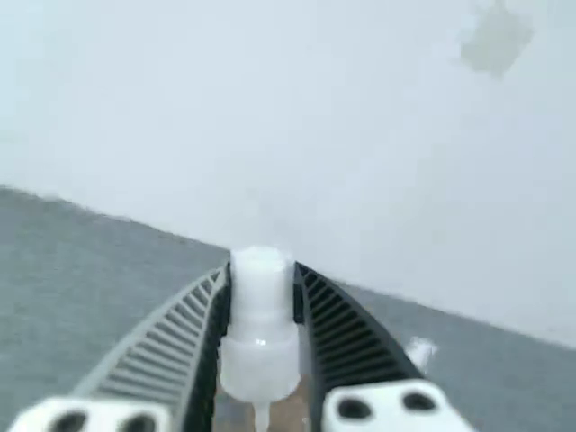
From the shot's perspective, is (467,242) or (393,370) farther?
(467,242)

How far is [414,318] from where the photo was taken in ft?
2.10

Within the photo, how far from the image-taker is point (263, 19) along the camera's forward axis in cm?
45.0

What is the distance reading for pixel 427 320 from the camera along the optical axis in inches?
25.56

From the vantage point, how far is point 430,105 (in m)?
0.50

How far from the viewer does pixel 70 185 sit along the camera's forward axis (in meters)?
0.57

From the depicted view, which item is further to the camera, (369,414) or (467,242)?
(467,242)

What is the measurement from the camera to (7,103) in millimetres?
506

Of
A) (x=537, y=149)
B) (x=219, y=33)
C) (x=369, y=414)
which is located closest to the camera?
(x=369, y=414)

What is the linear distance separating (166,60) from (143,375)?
1.515 feet

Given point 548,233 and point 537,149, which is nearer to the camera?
point 537,149

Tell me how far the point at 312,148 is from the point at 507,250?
0.35 m

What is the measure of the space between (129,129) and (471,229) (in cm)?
50.5

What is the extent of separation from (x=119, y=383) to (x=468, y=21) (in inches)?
19.69

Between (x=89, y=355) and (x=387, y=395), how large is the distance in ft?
1.35

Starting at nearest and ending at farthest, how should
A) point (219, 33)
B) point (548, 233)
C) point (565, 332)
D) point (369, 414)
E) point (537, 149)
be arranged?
point (369, 414)
point (219, 33)
point (537, 149)
point (548, 233)
point (565, 332)

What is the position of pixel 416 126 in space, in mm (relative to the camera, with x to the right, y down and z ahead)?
(165, -117, 519)

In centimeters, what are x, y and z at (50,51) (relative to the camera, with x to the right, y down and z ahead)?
(-27.4, -19.3, 47.2)

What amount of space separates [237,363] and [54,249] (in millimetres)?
453

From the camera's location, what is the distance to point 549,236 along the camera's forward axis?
0.62 m

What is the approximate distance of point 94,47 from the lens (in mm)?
469

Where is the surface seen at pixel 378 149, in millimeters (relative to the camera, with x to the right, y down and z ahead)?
(121, -91, 538)

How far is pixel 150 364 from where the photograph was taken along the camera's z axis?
0.09 meters
